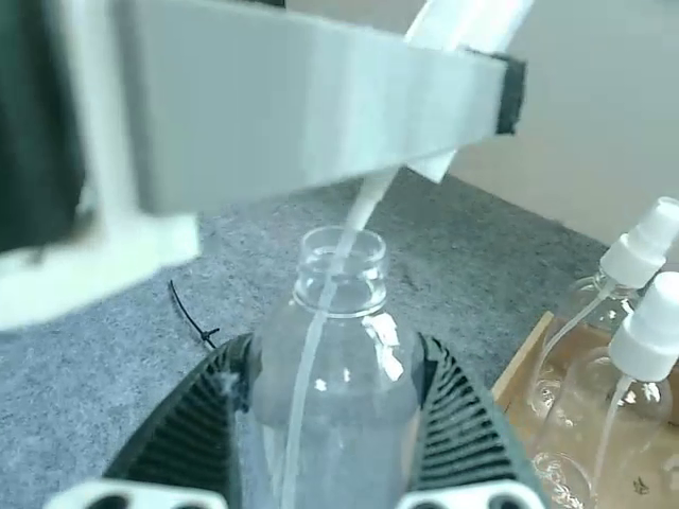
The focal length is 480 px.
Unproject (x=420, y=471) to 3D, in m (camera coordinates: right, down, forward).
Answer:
(0.012, 0.037, 0.083)

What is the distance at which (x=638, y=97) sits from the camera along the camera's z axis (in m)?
0.396

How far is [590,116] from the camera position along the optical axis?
0.429 m

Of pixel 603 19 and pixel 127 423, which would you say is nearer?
pixel 127 423

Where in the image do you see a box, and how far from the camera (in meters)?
(519, 366), 0.273 meters

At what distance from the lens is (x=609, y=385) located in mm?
205

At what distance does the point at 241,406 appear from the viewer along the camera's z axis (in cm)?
10.8

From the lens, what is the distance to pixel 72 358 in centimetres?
31.0

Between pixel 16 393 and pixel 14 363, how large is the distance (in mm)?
27

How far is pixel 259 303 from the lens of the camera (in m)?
0.363

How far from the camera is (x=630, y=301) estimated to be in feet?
0.780

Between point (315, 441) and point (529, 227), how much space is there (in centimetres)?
41.5

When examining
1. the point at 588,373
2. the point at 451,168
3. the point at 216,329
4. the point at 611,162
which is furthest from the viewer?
the point at 451,168

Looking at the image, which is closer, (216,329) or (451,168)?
(216,329)

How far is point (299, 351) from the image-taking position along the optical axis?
106 millimetres

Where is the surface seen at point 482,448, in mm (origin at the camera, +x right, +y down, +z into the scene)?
(23, 34, 85)

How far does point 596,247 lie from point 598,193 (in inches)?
1.98

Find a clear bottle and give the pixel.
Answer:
(341, 423)

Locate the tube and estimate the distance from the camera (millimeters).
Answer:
(316, 328), 106 millimeters

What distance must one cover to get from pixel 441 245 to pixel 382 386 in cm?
34.3
